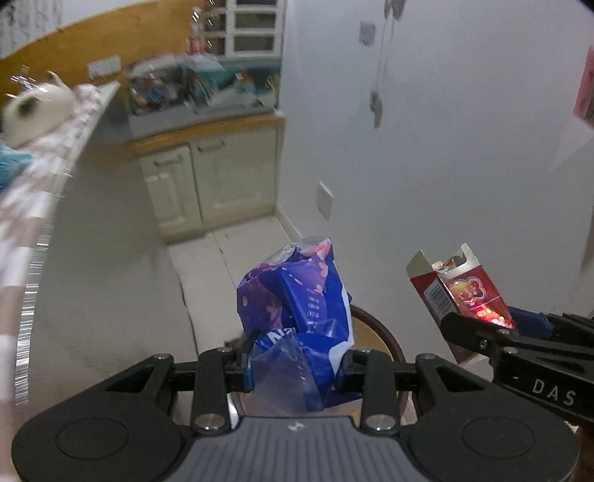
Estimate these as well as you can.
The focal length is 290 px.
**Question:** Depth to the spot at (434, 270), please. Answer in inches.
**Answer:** 7.1 inches.

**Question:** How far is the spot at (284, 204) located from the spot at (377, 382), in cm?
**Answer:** 121.4 centimeters.

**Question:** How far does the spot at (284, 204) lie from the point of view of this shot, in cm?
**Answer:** 126.9 centimeters.

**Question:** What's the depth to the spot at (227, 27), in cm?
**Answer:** 76.3 centimeters.

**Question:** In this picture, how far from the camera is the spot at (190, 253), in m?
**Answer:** 1.179 meters.

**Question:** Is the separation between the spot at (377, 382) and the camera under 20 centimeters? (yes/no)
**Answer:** Yes.

